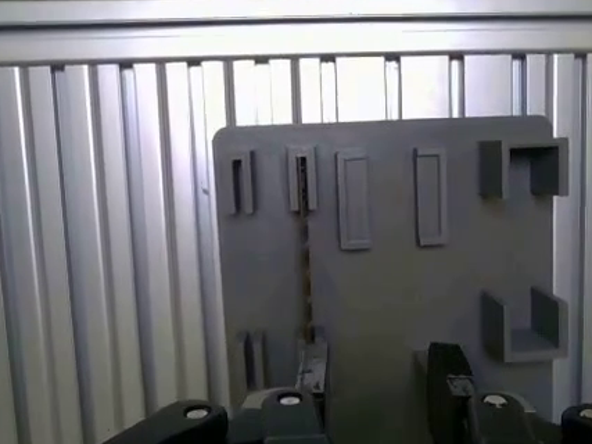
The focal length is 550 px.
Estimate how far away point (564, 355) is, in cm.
31.3
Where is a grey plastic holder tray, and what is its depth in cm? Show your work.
Pixel: (429, 212)
Opposite edges: (224, 297), (549, 284)
Apparent size = sqrt((549 - 224)^2 + (297 - 284)^2) = 325 px
True size: about 20.4 cm
Distance = focal length * true size / apparent size = 550 * 20.4 / 325 = 34.5 cm
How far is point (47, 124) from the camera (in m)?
0.323
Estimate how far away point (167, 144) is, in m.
0.329
